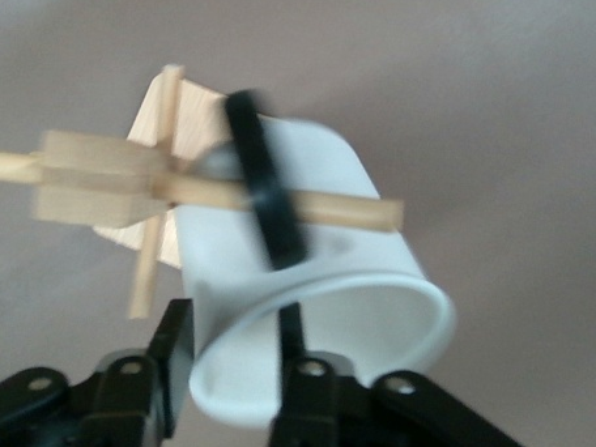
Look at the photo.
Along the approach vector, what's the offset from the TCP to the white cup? About 1.6 in.
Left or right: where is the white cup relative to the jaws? Going by the photo, right.
